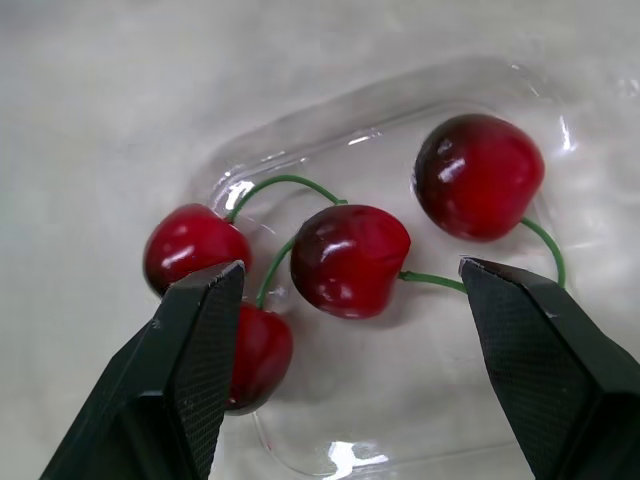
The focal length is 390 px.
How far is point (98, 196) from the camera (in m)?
0.147
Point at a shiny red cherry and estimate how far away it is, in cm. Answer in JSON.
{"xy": [478, 172], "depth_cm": 9.7}
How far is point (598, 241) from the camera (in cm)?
11.1
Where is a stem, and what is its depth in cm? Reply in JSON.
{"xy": [541, 232], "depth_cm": 11.4}
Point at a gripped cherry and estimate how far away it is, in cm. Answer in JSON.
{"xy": [192, 240], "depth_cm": 11.0}
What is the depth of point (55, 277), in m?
0.148
